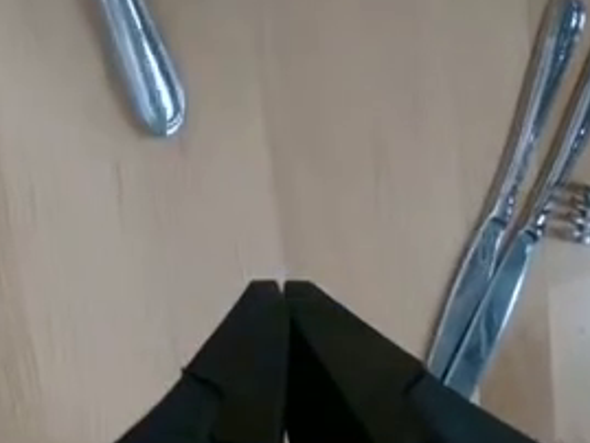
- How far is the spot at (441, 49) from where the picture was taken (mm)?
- I'd say 304 millimeters.
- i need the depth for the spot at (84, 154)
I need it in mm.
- Looks like 225 millimeters.
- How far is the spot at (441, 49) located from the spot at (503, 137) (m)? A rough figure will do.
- It comes to 0.05 meters.
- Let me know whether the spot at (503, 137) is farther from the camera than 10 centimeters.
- Yes.
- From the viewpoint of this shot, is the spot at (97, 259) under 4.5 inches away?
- No.
